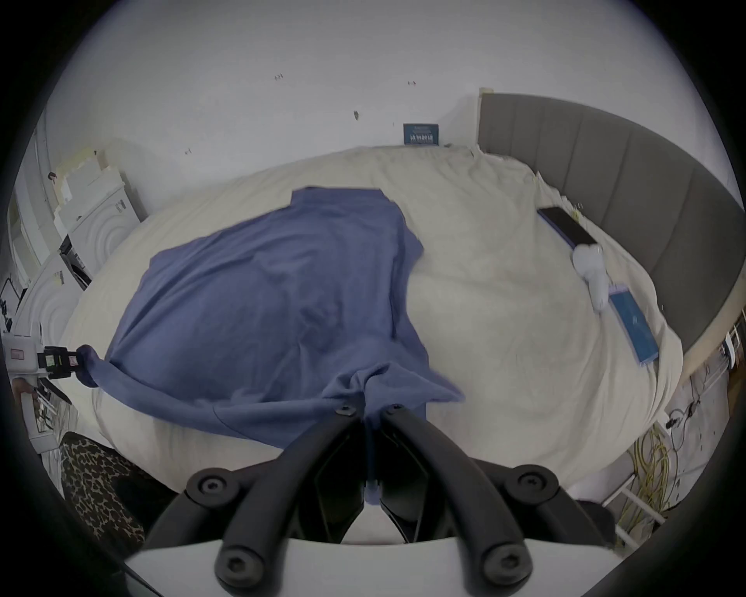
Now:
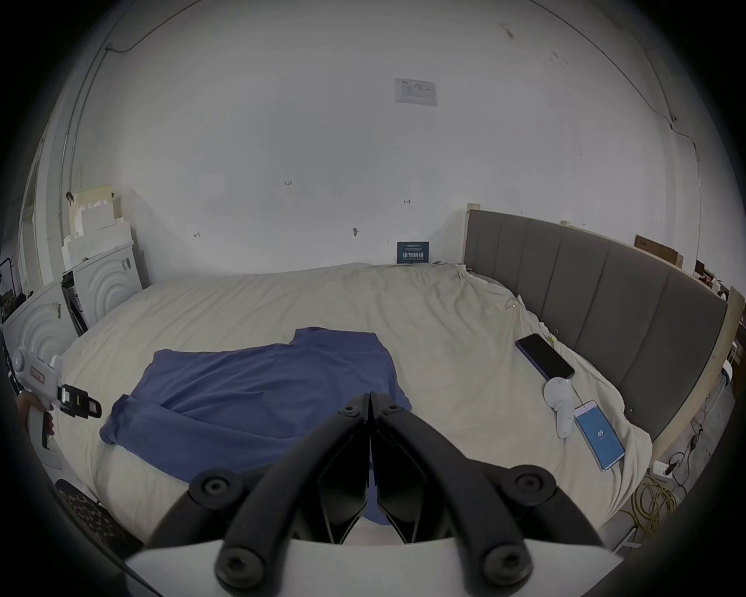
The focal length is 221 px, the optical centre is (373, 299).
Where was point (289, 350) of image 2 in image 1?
[285, 212]
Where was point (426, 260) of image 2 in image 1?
[435, 143]
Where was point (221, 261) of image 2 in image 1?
[216, 169]
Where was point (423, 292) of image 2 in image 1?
[433, 163]
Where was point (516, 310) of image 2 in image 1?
[536, 184]
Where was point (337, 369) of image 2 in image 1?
[337, 219]
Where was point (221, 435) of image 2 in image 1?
[209, 306]
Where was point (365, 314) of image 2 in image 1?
[369, 178]
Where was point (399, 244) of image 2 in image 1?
[405, 126]
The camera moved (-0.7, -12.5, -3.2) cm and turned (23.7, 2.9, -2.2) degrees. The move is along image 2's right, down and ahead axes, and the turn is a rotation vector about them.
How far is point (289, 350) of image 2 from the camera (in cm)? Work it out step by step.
Same point in image 1: (285, 212)
Lens distortion: too large to triangulate
Depth by eye ~ 47.7 cm
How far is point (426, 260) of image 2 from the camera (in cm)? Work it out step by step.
Same point in image 1: (435, 143)
Lens distortion: too large to triangulate
Depth by eye ~ 120.3 cm
